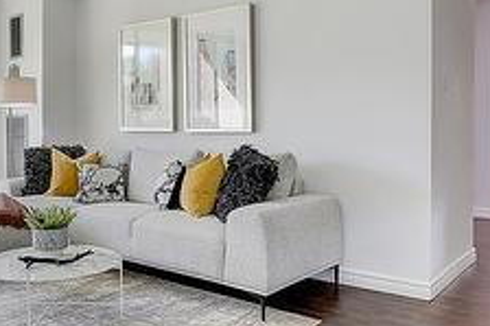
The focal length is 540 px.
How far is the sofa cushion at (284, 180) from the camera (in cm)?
365.6
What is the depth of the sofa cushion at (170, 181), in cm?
396.1
